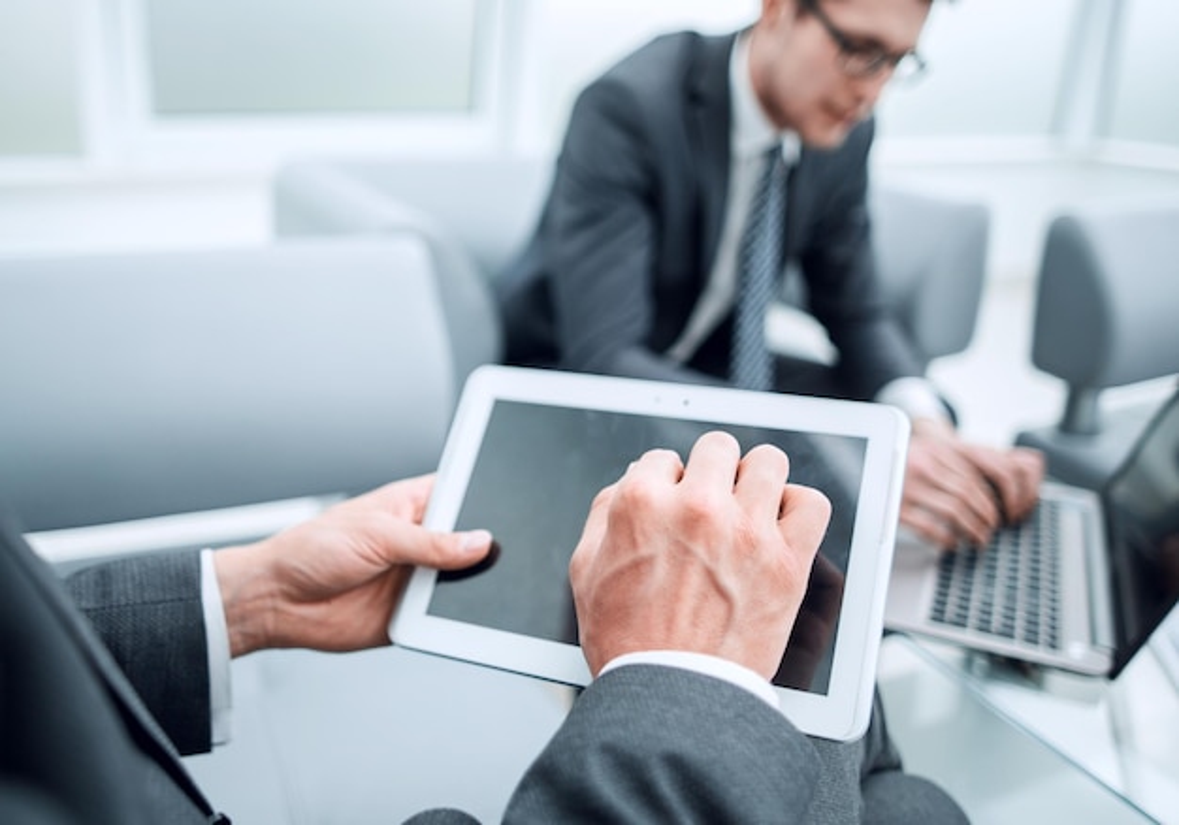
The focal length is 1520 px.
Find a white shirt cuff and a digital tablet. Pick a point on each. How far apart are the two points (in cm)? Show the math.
White shirt cuff: at (217, 652), depth ≈ 93.8 cm
Digital tablet: at (590, 449), depth ≈ 93.0 cm
Offset across the image ≈ 26.3 cm
Depth offset = 93.8 − 93.0 = 0.8 cm
Total distance = √(offset across the image² + depth offset²) = √(26.3² + 0.8²) = 26.3 cm
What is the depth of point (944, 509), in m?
1.097
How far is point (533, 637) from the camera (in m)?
0.866
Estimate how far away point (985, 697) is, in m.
1.029
